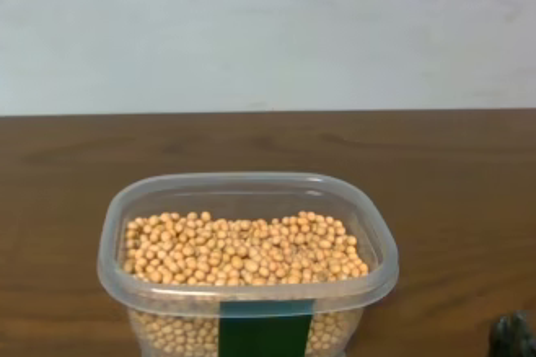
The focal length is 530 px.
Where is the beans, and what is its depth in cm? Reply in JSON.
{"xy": [243, 246], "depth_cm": 31.4}
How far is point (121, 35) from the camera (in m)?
0.572
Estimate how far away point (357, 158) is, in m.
0.522
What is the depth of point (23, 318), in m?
0.335
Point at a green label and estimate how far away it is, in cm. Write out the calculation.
Position in the image: (264, 338)
Endpoints: (219, 339), (307, 339)
Size in the image = 307 - 219 = 88 px
Physical size: about 4.5 cm
Depth = focal length * physical size / size in the image = 530 * 4.5 / 88 = 27.1 cm
